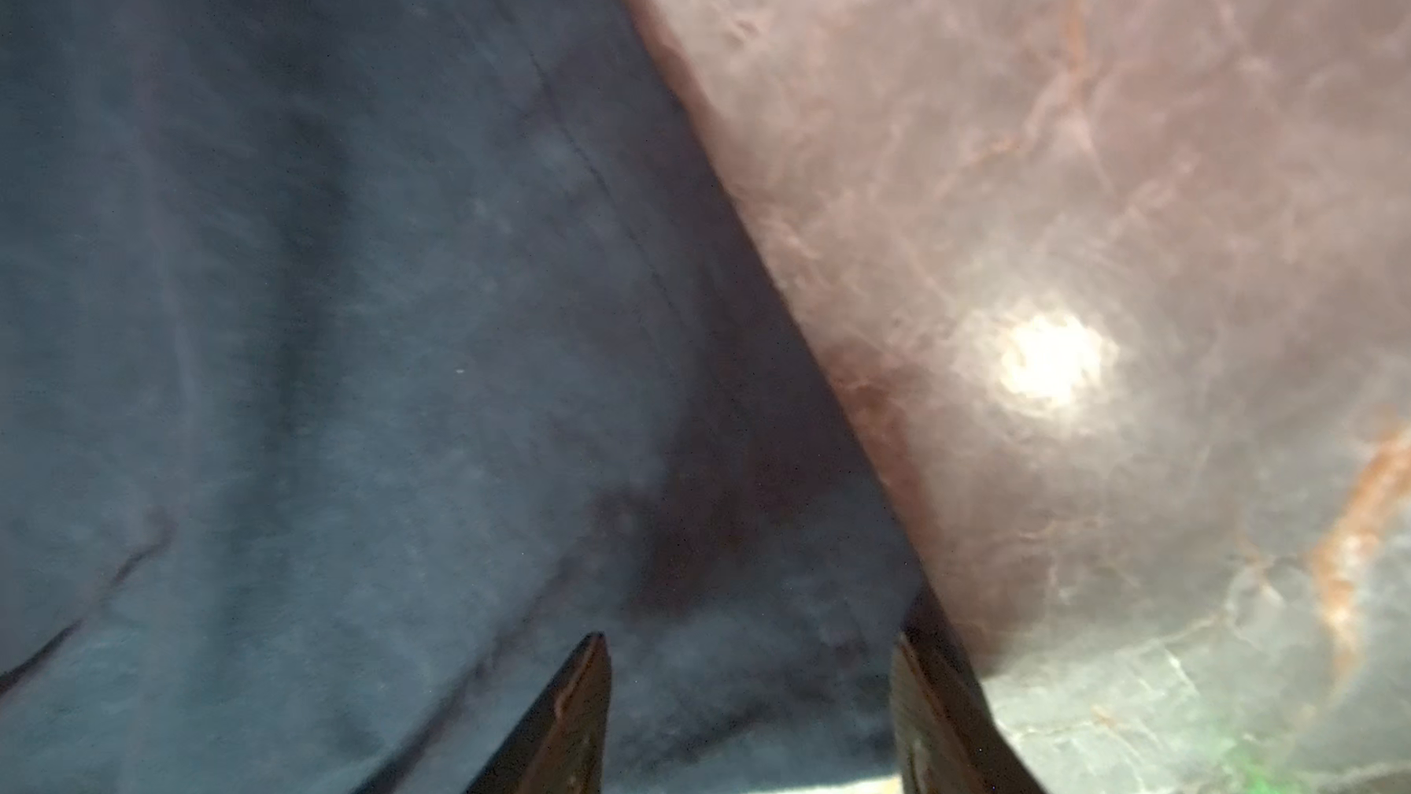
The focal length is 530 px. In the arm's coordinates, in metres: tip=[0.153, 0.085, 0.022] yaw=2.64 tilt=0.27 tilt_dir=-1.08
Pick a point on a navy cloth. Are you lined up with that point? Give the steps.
Navy cloth: pixel (422, 413)
Where the gripper would land: (751, 622)
Offset right in the image: about -0.061 m
Offset up in the image: about 0.038 m
Image right, in the arm's axes = (cos(yaw), sin(yaw)) = (cos(2.64), sin(2.64)) = (-0.877, 0.481)
Image up, in the arm's axes = (-sin(yaw), cos(yaw)) = (-0.481, -0.877)
Move = offset right * image right + offset up * image up = -0.061 * (-0.877, 0.481) + 0.038 * (-0.481, -0.877) = (0.035, -0.063) m
Target = tip + move = (0.153, 0.085) + (0.035, -0.063) = (0.188, 0.022) m
Length of the move = sqrt(0.035^2 + (-0.063)^2) = 0.072 m
Lined up (within 0.02 m)? 0.072 >= 0.02, so no
